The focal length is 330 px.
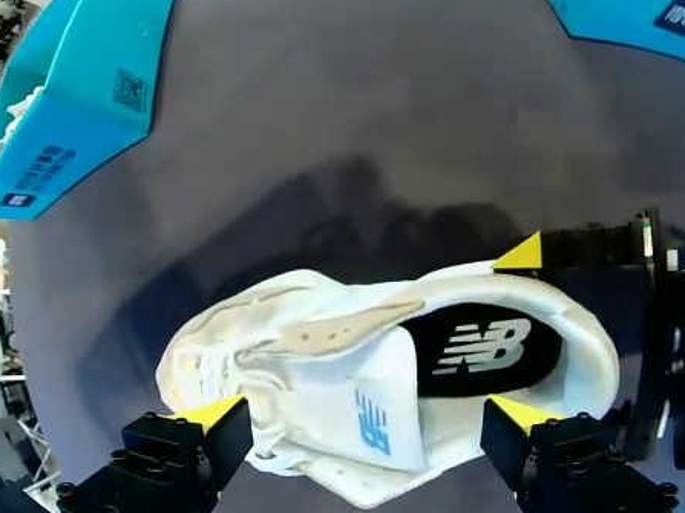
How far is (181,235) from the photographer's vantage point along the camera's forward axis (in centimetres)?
26.5

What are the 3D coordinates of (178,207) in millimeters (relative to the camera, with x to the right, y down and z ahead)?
(-149, -46, 266)

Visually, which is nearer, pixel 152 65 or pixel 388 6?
pixel 388 6

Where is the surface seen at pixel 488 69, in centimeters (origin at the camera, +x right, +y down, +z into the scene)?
(10.7, -14.6, 20.0)

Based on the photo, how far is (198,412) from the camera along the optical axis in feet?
0.300

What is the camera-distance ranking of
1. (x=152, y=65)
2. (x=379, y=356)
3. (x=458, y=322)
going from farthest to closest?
(x=152, y=65), (x=458, y=322), (x=379, y=356)

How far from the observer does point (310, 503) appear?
0.766ft

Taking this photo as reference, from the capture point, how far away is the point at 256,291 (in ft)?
0.676

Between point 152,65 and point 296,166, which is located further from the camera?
point 152,65

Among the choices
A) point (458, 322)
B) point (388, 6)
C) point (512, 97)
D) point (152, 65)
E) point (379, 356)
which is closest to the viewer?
point (379, 356)

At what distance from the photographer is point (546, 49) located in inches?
7.35

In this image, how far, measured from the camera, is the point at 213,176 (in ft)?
0.841

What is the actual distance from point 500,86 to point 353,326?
20.7cm

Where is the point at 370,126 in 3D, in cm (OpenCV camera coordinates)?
(1.9, -9.6, 22.3)

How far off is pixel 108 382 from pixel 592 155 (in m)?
0.546

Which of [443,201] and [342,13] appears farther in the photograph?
[342,13]

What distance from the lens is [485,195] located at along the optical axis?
20.3 cm

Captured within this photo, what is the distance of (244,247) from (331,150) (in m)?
0.100

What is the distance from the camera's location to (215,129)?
0.258 meters

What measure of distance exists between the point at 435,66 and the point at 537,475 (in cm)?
25.5

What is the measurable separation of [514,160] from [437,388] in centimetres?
16.2

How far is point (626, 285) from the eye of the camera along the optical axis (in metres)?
0.172

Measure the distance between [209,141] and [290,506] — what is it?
34.5 centimetres
